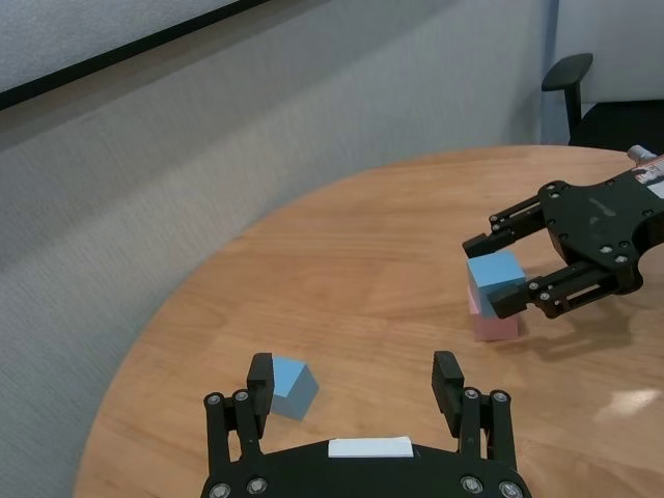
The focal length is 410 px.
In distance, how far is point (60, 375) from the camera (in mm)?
426

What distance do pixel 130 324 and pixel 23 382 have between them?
0.11 m

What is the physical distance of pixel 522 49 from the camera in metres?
1.09

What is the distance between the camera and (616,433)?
22.2cm

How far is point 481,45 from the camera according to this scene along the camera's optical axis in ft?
3.04

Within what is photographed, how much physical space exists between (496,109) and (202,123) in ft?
2.77

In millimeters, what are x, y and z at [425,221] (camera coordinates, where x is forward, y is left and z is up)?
(438, -106, 34)

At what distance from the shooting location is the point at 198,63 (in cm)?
46.7

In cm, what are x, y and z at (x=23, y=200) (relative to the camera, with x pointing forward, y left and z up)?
(37.3, 28.1, 4.9)

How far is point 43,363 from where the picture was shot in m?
0.41

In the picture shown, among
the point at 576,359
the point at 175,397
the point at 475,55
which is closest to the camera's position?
the point at 576,359

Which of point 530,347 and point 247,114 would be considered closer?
point 530,347

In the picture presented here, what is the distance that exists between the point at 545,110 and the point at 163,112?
124.5 centimetres

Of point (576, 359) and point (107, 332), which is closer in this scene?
point (576, 359)

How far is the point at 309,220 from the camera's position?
51.9cm

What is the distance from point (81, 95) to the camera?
0.39 m

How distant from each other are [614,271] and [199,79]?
449 millimetres

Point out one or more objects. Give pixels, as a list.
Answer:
- pink block [494,324]
